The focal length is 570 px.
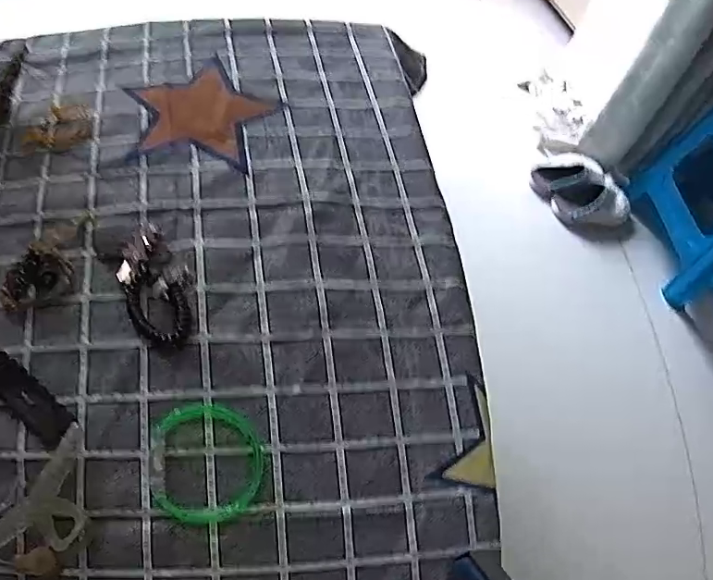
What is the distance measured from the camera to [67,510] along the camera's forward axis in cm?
29.1

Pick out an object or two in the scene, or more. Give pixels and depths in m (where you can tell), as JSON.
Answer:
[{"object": "flat black rectangular hair clip", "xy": [23, 401], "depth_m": 0.333}, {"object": "thin bright-green plastic bangle", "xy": [208, 465]}, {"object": "black coiled hair tie", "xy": [160, 317]}]

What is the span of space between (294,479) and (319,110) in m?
0.33

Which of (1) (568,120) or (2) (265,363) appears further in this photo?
(1) (568,120)

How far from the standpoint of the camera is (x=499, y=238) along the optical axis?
122.3cm

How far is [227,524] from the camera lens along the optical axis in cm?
33.0

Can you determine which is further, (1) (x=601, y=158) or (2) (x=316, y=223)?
(1) (x=601, y=158)

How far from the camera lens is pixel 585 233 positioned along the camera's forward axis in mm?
1298

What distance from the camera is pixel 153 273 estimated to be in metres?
0.40

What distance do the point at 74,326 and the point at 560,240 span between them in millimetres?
1131

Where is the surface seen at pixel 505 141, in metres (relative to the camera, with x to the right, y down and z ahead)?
(0.390, -0.379, 1.387)

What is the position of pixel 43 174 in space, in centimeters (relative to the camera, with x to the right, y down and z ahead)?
(-25.8, -10.9, 42.9)

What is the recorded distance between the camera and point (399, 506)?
0.36 meters

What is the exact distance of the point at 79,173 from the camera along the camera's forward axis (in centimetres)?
43.5

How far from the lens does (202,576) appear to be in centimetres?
31.1

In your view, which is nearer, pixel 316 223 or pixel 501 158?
pixel 316 223

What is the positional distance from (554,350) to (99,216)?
94.3cm

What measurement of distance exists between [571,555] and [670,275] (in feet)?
2.53
